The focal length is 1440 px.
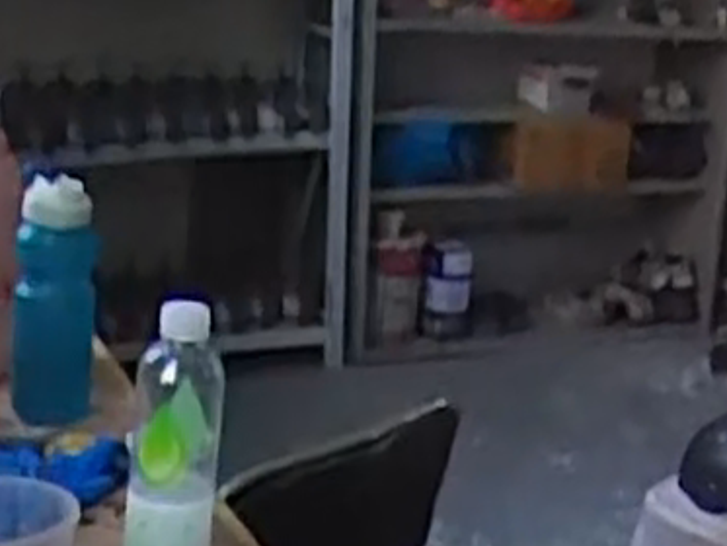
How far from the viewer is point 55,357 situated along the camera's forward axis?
1370 mm

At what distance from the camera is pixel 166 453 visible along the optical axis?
0.977 meters

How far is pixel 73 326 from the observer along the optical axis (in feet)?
4.455

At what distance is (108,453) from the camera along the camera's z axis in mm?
1219

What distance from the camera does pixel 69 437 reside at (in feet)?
4.225

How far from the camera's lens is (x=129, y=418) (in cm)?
140.1

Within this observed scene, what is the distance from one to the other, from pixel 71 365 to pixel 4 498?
418 millimetres

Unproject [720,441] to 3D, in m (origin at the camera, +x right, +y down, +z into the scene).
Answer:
(0.505, 0.239, 2.025)

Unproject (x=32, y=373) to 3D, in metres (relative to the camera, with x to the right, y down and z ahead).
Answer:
(-0.314, 0.095, 1.371)

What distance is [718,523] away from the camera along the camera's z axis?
2.015 meters

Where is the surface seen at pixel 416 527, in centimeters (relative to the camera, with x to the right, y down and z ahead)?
(6.3, 30.2, 171.0)

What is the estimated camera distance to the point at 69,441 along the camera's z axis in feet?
4.189

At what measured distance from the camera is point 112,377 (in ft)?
4.721
